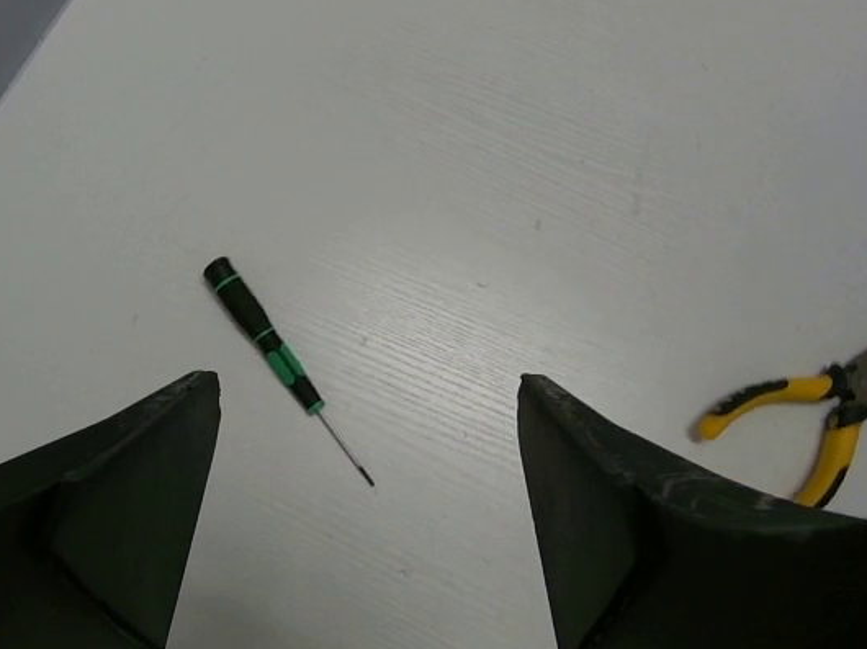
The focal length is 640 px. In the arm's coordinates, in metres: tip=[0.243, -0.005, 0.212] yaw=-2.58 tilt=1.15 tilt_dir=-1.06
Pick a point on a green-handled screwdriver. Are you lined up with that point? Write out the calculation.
Green-handled screwdriver: at (224, 280)
Spot straight below the gripper: (340, 444)
Error right in the picture ≈ -0.066 m
Error up in the picture ≈ 0.086 m
Picture right, in the arm's axes = (cos(yaw), sin(yaw)) = (cos(-2.58), sin(-2.58)) = (-0.846, -0.533)
Picture up, in the arm's axes = (-sin(yaw), cos(yaw)) = (0.533, -0.846)
Move = error right × picture right + error up × picture up = -0.066 × (-0.846, -0.533) + 0.086 × (0.533, -0.846) = (0.102, -0.038) m
Target = tip + move = (0.243, -0.005) + (0.102, -0.038) = (0.345, -0.043) m
Length of the move = √(0.102² + (-0.038)²) = 0.109 m
Lined up (within 0.02 m)? 0.109 ≥ 0.02, so no
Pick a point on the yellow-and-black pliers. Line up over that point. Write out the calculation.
Yellow-and-black pliers: at (856, 381)
Spot straight below the gripper: (340, 444)
Error right in the picture ≈ 0.289 m
Error up in the picture ≈ 0.035 m
Picture right, in the arm's axes = (cos(yaw), sin(yaw)) = (cos(-2.58), sin(-2.58)) = (-0.846, -0.533)
Picture up, in the arm's axes = (-sin(yaw), cos(yaw)) = (0.533, -0.846)
Move = error right × picture right + error up × picture up = 0.289 × (-0.846, -0.533) + 0.035 × (0.533, -0.846) = (-0.226, -0.184) m
Target = tip + move = (0.243, -0.005) + (-0.226, -0.184) = (0.017, -0.189) m
Length of the move = √((-0.226)² + (-0.184)²) = 0.291 m
Lined up already (within 0.02 m)? 0.291 ≥ 0.02, so no
